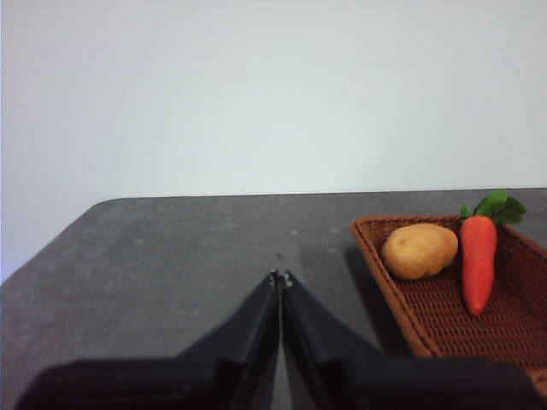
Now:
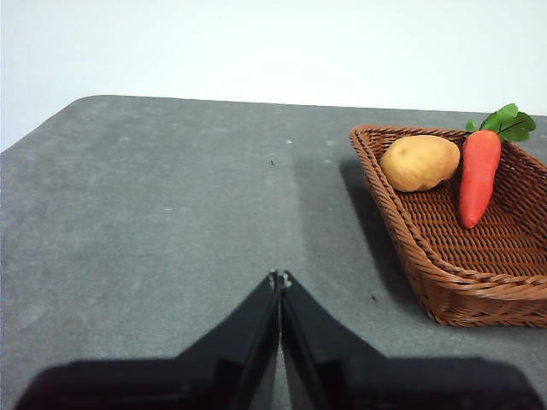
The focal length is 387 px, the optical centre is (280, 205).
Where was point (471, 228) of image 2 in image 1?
[477, 315]
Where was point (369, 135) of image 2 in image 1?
[369, 225]
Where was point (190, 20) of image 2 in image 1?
[198, 128]
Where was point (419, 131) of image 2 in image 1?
[416, 218]
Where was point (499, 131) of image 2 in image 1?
[493, 215]
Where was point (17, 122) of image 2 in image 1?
[38, 228]
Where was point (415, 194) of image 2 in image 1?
[420, 281]
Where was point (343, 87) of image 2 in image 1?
[342, 175]
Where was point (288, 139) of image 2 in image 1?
[293, 230]
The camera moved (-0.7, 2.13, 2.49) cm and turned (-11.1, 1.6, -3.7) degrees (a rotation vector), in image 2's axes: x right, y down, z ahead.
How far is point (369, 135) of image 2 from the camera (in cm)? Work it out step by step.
In image 1: (369, 225)
Lens distortion: small
With the camera's turn undone = (369, 225) rotated by (11.1, -1.6, 3.7) degrees = (359, 155)
Parallax in y = 155 - 135 = 20 px
Pixels from centre = 155 - 205 = -50 px
Depth = (focal length · move down - pixels from centre · move ahead) / parallax = (387 · 2.13 - (-50) · 2.49) / 20 = (824.31 - (-124.5)) / 20 = 948.81 / 20 = 47.4 cm
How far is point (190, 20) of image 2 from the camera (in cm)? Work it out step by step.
In image 1: (198, 128)
Lens distortion: small
With the camera's turn undone = (198, 128) rotated by (11.1, -1.6, 3.7) degrees = (189, 39)
Parallax in y = 39 - 20 = 19 px
Pixels from centre = 39 - 205 = -166 px
Depth = (focal length · move down - pixels from centre · move ahead) / parallax = (387 · 2.13 - (-166) · 2.49) / 19 = (824.31 - (-413.34)) / 19 = 1237.65 / 19 = 65.1 cm
